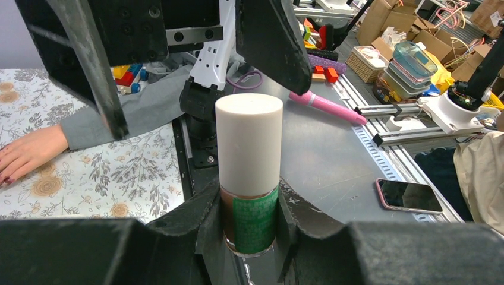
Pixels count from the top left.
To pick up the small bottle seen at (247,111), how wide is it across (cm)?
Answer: 2.3cm
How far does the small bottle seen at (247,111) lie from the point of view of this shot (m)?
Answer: 0.082m
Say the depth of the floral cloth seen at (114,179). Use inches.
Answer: 19.5in
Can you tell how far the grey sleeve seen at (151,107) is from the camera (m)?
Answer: 0.588m
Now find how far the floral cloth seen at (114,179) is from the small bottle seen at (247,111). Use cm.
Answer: 49.9cm
